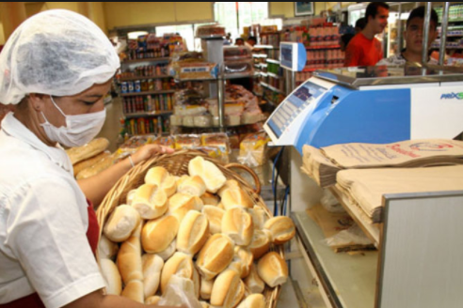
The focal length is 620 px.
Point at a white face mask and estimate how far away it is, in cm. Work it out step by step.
Position in the image: (74, 128)
Opposite edges: (44, 131), (103, 123)
Size in the image = sqrt((103 - 44)^2 + (131 - 123)^2) = 60 px
Physical size: about 12.8 cm
Depth = focal length * physical size / size in the image = 620 * 12.8 / 60 = 132.3 cm
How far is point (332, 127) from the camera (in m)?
1.527
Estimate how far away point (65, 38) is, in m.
1.272
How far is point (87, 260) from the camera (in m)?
1.202
